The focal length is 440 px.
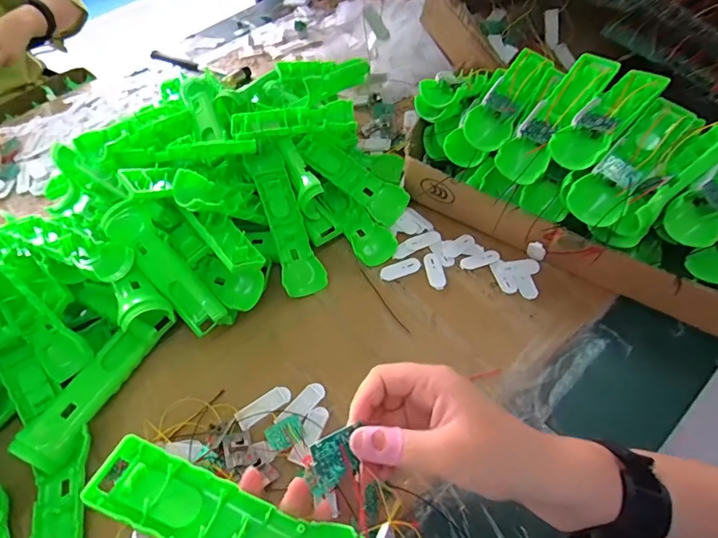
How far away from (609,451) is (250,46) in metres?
0.894

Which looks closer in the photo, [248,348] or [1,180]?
[248,348]

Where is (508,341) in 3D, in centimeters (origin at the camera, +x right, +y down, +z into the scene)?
(15.9, 7.7, 47.4)

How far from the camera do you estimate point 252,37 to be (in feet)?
2.906

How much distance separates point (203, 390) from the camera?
0.468 m

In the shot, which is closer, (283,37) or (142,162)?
(142,162)

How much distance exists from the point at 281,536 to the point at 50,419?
29.1 cm

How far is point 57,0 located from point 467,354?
1166mm

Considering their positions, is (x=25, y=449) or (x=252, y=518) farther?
(x=25, y=449)

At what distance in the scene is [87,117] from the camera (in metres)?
0.742

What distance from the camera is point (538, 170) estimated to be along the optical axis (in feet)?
1.494

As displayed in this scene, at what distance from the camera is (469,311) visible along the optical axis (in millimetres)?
491

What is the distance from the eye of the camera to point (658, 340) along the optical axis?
0.481m

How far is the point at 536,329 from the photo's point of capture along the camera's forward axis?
0.484 m

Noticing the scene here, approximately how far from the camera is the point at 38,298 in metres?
0.455

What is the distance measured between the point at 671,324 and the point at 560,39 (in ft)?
1.638

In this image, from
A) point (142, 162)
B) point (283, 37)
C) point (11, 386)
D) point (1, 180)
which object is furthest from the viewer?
point (283, 37)

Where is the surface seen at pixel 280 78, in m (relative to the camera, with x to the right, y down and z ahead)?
(-0.127, -0.305, 0.695)

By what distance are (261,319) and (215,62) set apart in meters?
0.609

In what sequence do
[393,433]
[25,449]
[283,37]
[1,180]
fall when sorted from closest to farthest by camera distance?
[393,433], [25,449], [1,180], [283,37]

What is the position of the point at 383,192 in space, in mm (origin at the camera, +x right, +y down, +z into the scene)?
(31, -100, 567)

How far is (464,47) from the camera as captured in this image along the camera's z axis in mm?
651
